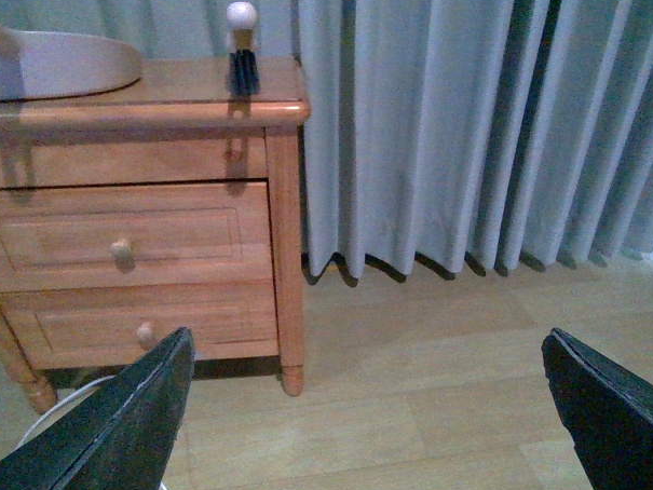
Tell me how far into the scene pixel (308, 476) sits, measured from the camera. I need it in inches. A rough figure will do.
26 inches.
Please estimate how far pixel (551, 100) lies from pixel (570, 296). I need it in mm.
492 millimeters.
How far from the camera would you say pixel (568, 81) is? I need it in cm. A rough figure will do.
86 centimeters.
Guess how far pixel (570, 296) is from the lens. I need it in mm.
1058 millimeters.
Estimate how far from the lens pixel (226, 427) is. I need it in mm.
739 millimeters.
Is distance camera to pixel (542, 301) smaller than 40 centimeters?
No.
